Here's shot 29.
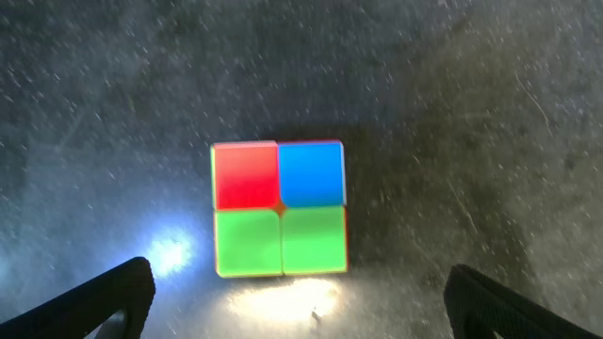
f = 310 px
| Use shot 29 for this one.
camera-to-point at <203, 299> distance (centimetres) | 16.3 |
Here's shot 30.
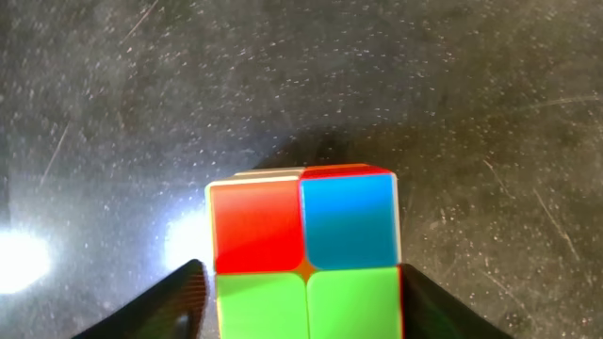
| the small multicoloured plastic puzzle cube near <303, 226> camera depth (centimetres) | 8.2 |
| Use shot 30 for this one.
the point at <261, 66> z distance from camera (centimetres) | 12.8 |
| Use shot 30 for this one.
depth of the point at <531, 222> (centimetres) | 12.8 |
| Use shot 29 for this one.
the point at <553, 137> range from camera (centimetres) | 16.5 |
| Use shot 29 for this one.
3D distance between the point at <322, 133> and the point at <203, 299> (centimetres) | 10.9 |
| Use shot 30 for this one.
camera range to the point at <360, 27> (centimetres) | 12.5 |
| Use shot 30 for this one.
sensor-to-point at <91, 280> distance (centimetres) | 14.2 |
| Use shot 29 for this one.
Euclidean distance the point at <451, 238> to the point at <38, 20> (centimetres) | 24.6 |
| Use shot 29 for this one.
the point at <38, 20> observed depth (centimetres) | 15.7 |
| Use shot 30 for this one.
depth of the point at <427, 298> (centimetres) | 7.3 |
